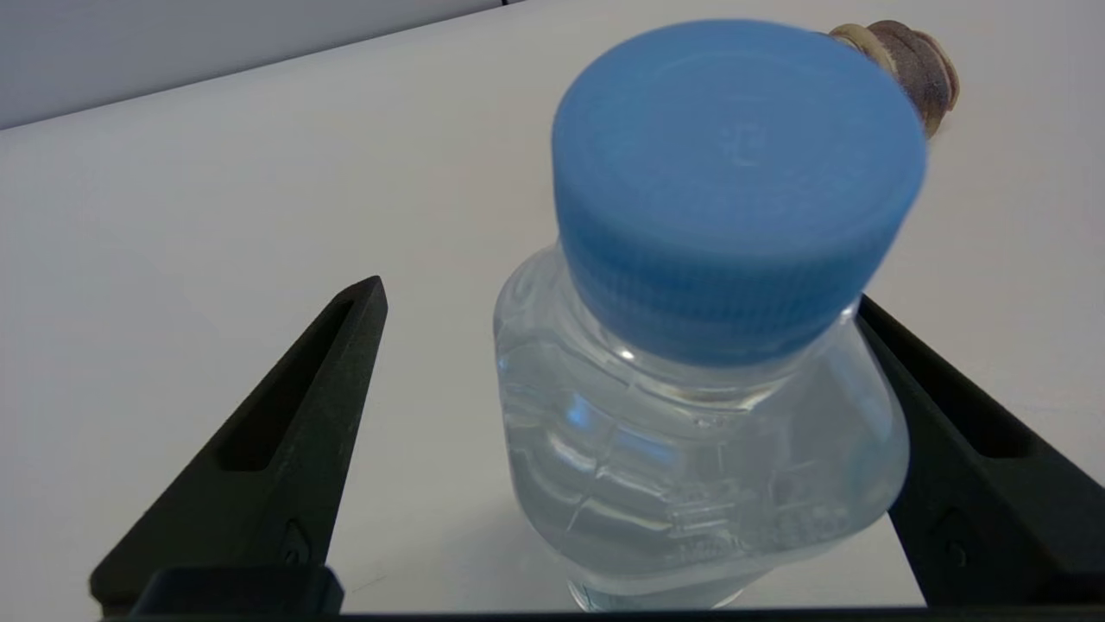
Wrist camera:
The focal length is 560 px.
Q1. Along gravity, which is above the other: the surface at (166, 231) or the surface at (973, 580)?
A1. It's the surface at (973, 580).

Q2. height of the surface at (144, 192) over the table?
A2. It's 0.0 centimeters up.

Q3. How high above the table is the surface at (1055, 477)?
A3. Its height is 12.6 centimeters.

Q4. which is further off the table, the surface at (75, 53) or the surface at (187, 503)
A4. The surface at (187, 503) is higher.

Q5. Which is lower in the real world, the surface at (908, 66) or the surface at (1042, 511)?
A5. The surface at (908, 66) is lower.

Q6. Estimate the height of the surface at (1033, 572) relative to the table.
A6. It's 12.8 centimeters up.

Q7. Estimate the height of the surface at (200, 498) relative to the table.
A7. It's 13.6 centimeters up.

